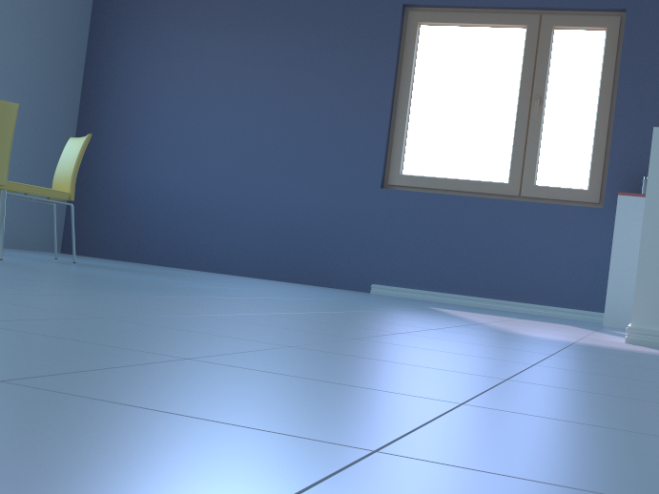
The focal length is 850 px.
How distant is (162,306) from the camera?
214 centimetres

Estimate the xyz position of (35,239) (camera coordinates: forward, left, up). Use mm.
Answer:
(6335, 2132, 51)

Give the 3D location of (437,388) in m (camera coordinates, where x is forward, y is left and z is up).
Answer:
(1.16, -0.15, -0.20)

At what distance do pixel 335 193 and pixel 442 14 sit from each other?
55.2 inches

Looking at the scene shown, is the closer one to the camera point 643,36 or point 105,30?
point 643,36

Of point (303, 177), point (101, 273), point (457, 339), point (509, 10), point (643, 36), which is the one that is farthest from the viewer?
point (303, 177)

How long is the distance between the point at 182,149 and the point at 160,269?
120cm

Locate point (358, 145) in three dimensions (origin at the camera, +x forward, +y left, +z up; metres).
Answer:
(5.80, -0.20, 0.69)

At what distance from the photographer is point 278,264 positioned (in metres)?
5.95

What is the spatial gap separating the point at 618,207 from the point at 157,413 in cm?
420

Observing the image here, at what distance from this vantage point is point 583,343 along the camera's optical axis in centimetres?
265

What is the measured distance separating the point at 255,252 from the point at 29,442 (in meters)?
5.41

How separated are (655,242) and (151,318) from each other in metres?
1.99

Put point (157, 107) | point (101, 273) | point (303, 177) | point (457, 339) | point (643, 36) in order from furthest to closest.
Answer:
point (157, 107) → point (303, 177) → point (643, 36) → point (101, 273) → point (457, 339)

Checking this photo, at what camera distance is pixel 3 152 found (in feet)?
12.7

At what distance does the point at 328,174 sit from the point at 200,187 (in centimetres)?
99

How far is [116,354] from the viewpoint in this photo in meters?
1.15

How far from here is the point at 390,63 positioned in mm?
5749

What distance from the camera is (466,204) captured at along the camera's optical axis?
216 inches

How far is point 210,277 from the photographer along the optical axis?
5.07 meters

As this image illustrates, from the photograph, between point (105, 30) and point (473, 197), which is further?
point (105, 30)

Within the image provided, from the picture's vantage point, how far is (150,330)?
1.51m

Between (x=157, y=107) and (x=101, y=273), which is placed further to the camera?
(x=157, y=107)
